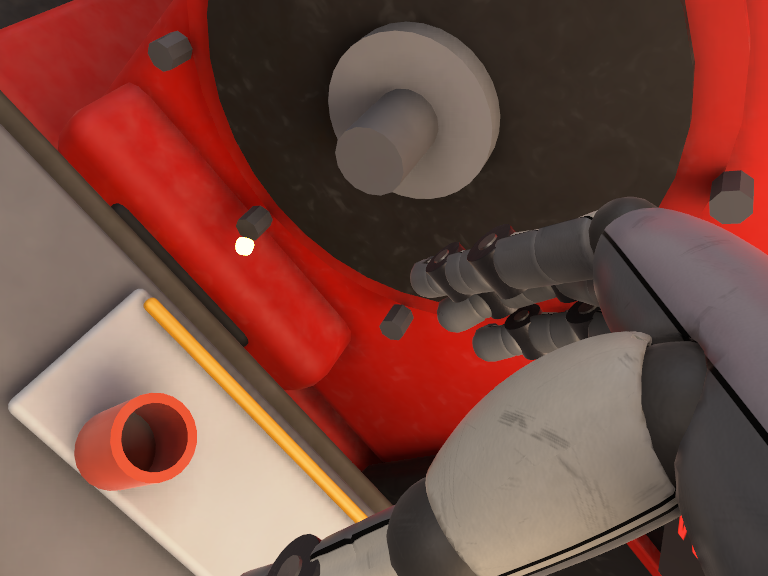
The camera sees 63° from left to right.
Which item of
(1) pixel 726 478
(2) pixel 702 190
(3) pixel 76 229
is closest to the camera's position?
(1) pixel 726 478

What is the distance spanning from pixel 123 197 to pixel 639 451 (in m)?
0.890

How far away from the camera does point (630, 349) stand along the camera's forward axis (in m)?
0.078

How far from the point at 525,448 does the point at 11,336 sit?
0.413 m

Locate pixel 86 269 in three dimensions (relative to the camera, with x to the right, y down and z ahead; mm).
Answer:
(-212, -13, 448)

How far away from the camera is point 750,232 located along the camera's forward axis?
0.642 metres

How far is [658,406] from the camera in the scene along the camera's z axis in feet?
0.242

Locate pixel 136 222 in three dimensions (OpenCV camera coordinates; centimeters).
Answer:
(-34.5, -9.1, 87.8)

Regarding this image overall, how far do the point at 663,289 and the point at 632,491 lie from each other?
29 mm

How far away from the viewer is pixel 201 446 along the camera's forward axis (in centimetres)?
44.8

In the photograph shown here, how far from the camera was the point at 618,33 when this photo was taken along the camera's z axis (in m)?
0.528

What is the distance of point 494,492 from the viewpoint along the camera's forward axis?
0.081 metres

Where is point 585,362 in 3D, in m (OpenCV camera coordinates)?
(0.025, 0.009, 0.079)

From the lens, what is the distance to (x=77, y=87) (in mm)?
1094

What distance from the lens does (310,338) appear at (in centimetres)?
95.8

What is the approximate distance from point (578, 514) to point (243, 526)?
420 millimetres

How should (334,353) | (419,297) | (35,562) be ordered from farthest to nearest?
(334,353)
(419,297)
(35,562)

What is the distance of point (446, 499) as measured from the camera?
3.38 inches

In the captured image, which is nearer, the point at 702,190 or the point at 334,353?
the point at 702,190

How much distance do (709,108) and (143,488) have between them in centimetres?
54.4

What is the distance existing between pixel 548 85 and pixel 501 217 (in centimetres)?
15.8

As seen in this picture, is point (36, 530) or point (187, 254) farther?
point (187, 254)

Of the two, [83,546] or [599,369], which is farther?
[83,546]
